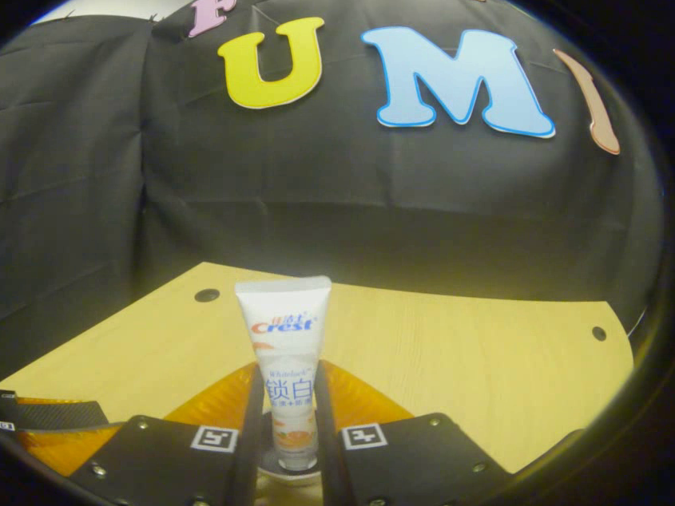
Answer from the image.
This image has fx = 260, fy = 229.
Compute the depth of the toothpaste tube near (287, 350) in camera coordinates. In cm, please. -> Around 10.8 centimetres.
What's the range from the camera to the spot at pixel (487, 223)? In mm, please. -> Around 445 millimetres.
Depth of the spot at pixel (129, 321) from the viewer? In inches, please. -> Close to 13.0 inches.
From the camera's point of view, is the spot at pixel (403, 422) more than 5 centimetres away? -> Yep
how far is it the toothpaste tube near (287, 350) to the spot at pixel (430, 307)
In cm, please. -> The distance is about 40.8 centimetres.
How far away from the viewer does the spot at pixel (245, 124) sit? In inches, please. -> The camera is 21.6 inches from the spot at pixel (245, 124).
